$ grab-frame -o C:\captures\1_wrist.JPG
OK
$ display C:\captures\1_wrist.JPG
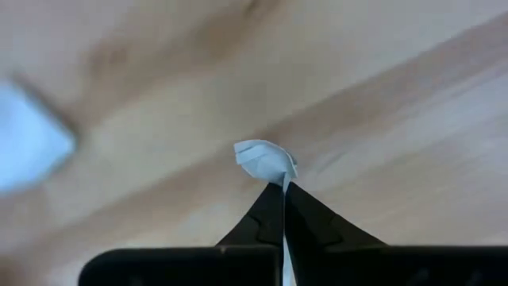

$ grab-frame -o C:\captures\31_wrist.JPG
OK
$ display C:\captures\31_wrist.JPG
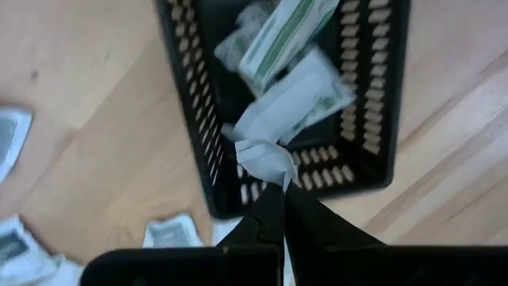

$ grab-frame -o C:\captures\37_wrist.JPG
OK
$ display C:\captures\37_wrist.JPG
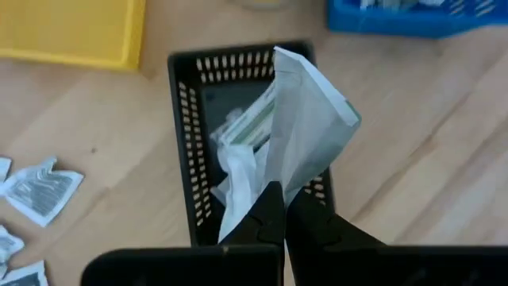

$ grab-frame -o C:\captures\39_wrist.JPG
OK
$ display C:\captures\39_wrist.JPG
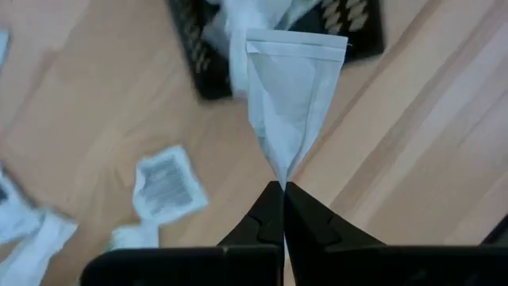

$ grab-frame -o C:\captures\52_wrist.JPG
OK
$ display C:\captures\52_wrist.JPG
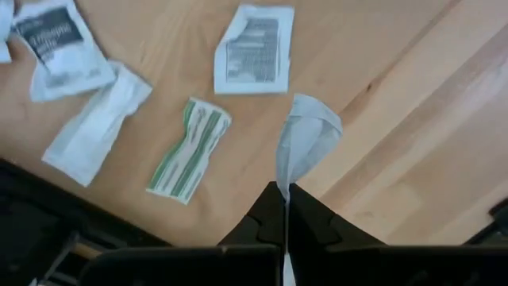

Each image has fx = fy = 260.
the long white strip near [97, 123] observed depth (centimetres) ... 17
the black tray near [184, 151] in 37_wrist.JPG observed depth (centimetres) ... 19
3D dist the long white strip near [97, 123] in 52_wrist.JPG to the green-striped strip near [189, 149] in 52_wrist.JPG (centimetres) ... 6
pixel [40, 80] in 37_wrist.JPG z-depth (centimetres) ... 23
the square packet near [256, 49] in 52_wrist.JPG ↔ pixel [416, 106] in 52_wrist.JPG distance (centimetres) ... 14
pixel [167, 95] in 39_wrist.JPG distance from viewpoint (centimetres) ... 18
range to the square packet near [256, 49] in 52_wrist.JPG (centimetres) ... 17
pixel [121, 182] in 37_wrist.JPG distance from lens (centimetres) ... 23
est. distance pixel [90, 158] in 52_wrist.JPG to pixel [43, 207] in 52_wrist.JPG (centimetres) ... 4
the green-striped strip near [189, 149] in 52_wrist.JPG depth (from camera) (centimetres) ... 19
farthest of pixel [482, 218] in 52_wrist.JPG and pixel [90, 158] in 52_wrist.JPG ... pixel [482, 218] in 52_wrist.JPG
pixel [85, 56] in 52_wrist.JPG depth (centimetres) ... 15
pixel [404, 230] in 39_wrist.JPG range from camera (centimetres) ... 25
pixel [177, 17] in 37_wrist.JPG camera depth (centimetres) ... 24
